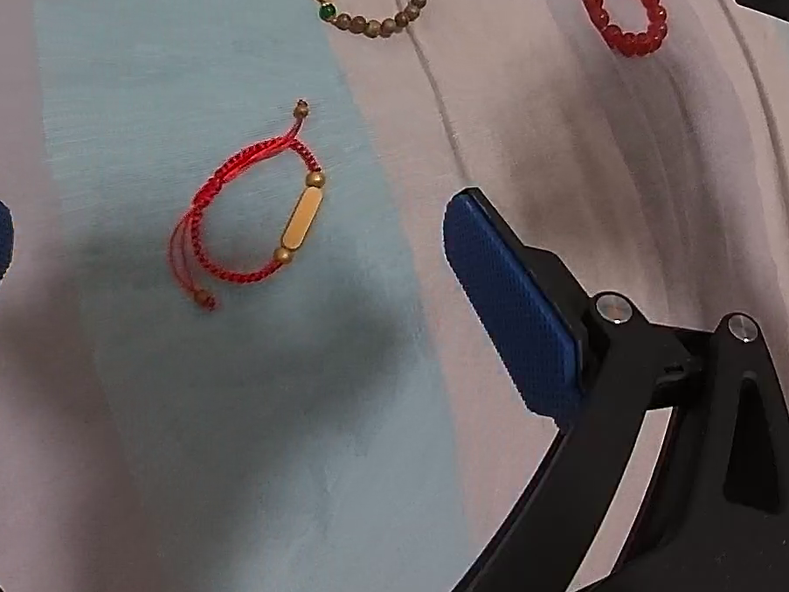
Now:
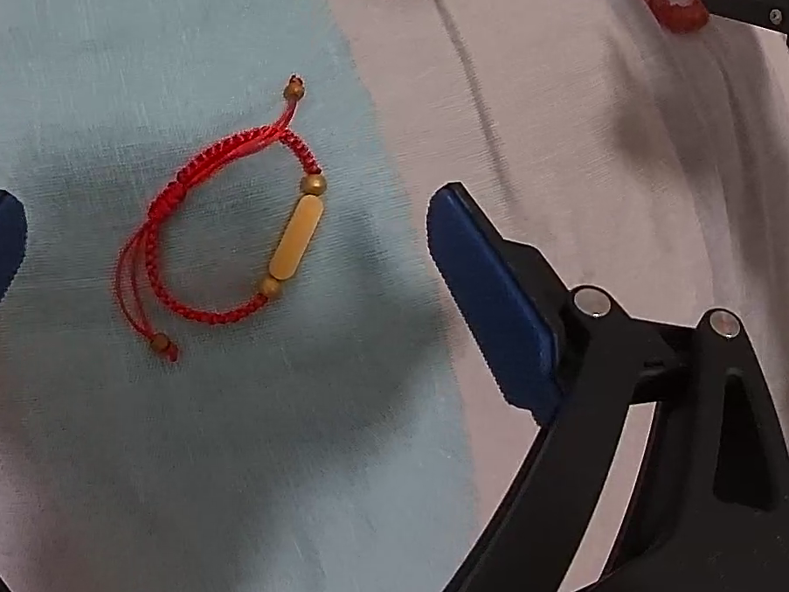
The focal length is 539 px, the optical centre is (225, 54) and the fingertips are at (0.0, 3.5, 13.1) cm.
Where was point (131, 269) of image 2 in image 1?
[181, 242]
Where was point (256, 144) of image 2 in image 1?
[273, 150]
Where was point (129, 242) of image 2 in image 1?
[179, 222]
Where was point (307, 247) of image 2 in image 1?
[311, 225]
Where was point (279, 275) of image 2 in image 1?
[290, 245]
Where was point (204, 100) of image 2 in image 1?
[235, 117]
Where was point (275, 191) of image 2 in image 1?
[287, 183]
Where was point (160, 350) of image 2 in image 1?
[202, 302]
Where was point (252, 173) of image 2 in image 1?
[270, 171]
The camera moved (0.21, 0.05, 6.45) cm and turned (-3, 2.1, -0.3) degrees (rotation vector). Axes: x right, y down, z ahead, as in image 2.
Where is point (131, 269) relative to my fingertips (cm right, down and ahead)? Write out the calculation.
In image 1: (181, 242)
Lens distortion: significant, but it mostly cancels in the depth
Corrected for the turn = (181, 242) rotated by (3, -2.1, 0.3) degrees = (161, 211)
Parallax in y = 211 - 269 = -58 px
Pixels from centre = 211 - 54 = 157 px
Depth = (focal length * move down - pixels from centre * move ahead) / parallax = (539 * 0.05 - 157 * 6.45) / (-58) = (26.95 - 1012.65) / (-58) = -985.7 / (-58) = 17.0 cm
Right of the camera: about -3.2 cm
Down from the camera: about 7.2 cm
Offset = (right, down, depth) - fingertips = (-3.2, 7.2, 17.0) - (0.0, 3.5, 13.1) = (-3.2, 3.7, 3.9) cm
Between the fingers? no
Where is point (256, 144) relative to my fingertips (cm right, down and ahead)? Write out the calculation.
In image 1: (273, 150)
Lens distortion: small
Corrected for the turn = (273, 150) rotated by (3, -2.1, 0.3) degrees = (252, 121)
Parallax in y = 121 - 144 = -23 px
Pixels from centre = 121 - 54 = 67 px
Depth = (focal length * move down - pixels from centre * move ahead) / parallax = (539 * 0.05 - 67 * 6.45) / (-23) = (26.95 - 432.15) / (-23) = -405.2 / (-23) = 17.6 cm
Right of the camera = (x - centre x) * depth / focal length = (256 - 225) * 17.6 / 539 = 1.0 cm
Down from the camera = (y - centre y) * depth / focal length = (144 - 54) * 17.6 / 539 = 2.9 cm
Offset = (right, down, depth) - fingertips = (1.0, 2.9, 17.6) - (0.0, 3.5, 13.1) = (1.0, -0.6, 4.5) cm
Between the fingers? no
